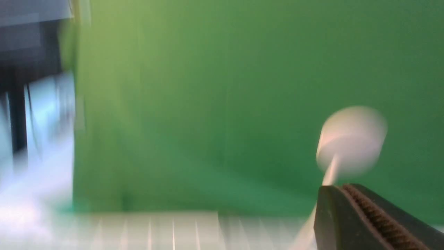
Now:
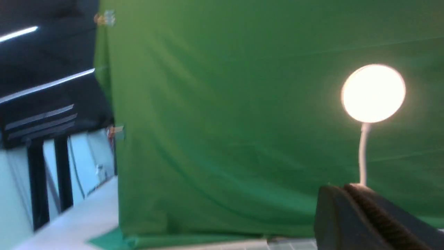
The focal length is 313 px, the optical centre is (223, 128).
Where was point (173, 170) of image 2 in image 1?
[132, 143]
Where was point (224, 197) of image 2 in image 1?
[182, 174]
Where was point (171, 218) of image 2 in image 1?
[126, 189]
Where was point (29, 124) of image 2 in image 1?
out of view
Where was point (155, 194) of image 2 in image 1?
[111, 165]
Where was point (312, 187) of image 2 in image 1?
[269, 173]
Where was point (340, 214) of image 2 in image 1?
on the gripper
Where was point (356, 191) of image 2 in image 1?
on the gripper
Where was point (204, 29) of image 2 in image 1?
out of view
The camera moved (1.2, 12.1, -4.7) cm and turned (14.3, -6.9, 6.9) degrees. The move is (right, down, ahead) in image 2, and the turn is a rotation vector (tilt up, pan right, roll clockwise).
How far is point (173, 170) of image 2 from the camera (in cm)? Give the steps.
Match in image 1: (132, 143)
Lens distortion: small
With the camera's turn undone = (132, 143) rotated by (-14.3, 6.9, -6.9) degrees = (176, 231)
Disparity in y = 231 - 170 = 61 px
Pixels from centre = 231 - 128 = 103 px
Depth = (focal length * move down - pixels from centre * move ahead) / disparity = (313 * 12.1 - 103 * (-4.7)) / 61 = (3787.3 - (-484.1)) / 61 = 4271.4 / 61 = 70.0 cm
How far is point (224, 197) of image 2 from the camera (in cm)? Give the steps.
Match in image 1: (182, 174)
Lens distortion: small
With the camera's turn undone = (182, 174) rotated by (-14.3, 6.9, -6.9) degrees = (230, 261)
Disparity in y = 261 - 197 = 64 px
Pixels from centre = 261 - 128 = 133 px
Depth = (focal length * move down - pixels from centre * move ahead) / disparity = (313 * 12.1 - 133 * (-4.7)) / 64 = (3787.3 - (-625.1)) / 64 = 4412.4 / 64 = 68.9 cm
